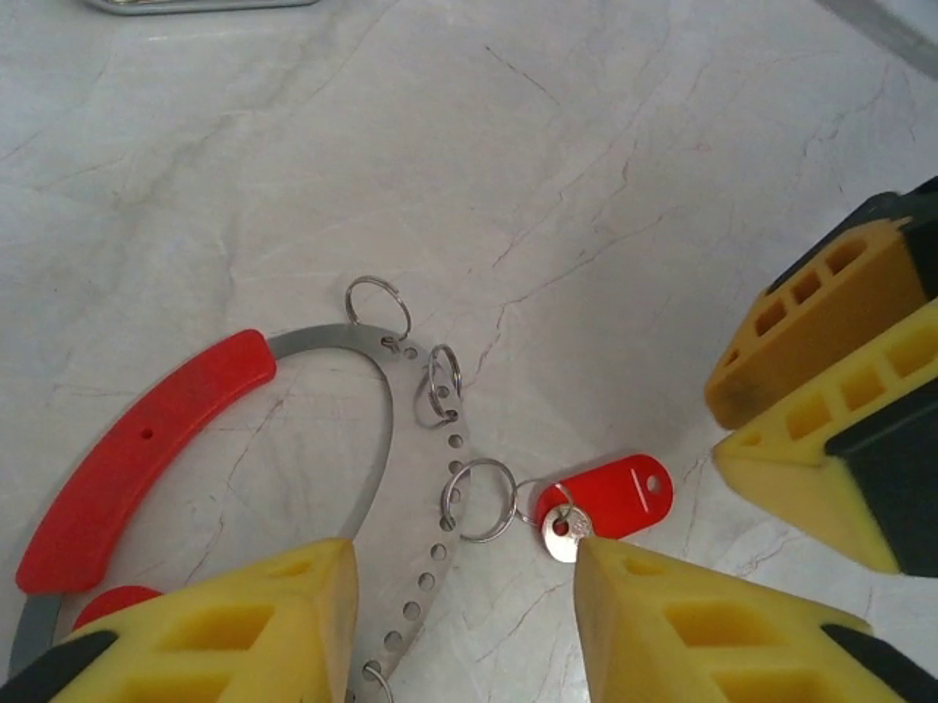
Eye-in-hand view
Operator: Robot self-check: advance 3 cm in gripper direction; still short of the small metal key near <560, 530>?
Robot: yep
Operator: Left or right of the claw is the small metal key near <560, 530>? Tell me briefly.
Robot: Right, no doubt.
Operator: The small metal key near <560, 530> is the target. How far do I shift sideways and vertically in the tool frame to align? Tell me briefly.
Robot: You'd move 2.9 cm right and 4.9 cm down.
